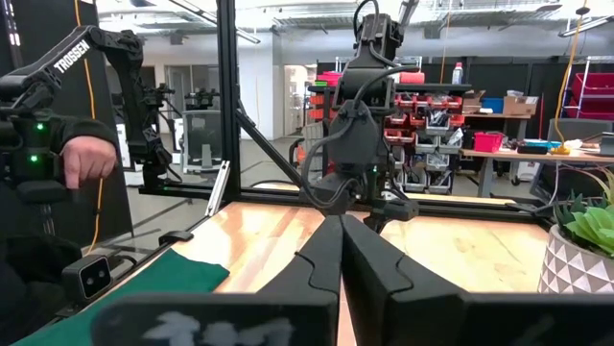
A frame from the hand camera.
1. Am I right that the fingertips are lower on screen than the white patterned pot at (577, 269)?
No.
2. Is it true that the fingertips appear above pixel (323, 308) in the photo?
Yes.
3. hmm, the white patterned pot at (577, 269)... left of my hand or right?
It's right for the white patterned pot.
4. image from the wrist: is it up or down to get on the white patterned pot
Shift down, then it points at the white patterned pot.
